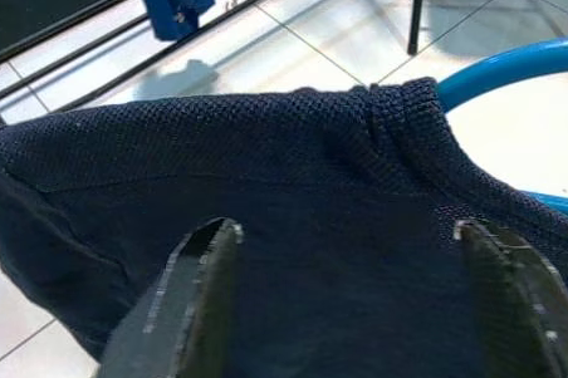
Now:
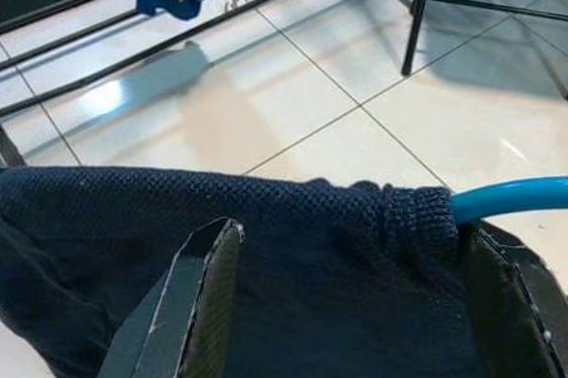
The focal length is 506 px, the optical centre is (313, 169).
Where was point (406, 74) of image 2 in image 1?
[413, 53]
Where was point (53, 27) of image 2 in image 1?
[61, 44]
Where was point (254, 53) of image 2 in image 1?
[259, 48]
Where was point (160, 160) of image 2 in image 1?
hidden
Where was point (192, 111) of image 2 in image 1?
hidden
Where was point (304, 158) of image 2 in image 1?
hidden
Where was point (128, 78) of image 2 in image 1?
[138, 86]
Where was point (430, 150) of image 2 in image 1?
hidden
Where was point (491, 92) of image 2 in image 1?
hidden
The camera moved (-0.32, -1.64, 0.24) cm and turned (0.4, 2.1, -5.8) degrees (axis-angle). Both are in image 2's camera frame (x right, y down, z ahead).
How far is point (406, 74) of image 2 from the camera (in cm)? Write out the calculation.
In image 1: (413, 53)
Lens distortion: small
With the camera's turn undone = (413, 53) rotated by (-0.4, -2.1, 5.8) degrees = (405, 67)
Shift in y = 67 - 74 = -7 px, too small to triangulate
Depth by eye ≈ 113.8 cm
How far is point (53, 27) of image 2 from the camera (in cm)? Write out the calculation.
In image 1: (61, 44)
Lens distortion: small
With the camera's turn undone = (61, 44) rotated by (-0.4, -2.1, 5.8) degrees = (52, 19)
Shift in y = 19 - 27 = -8 px, too small to triangulate
Depth by eye ≈ 110.1 cm
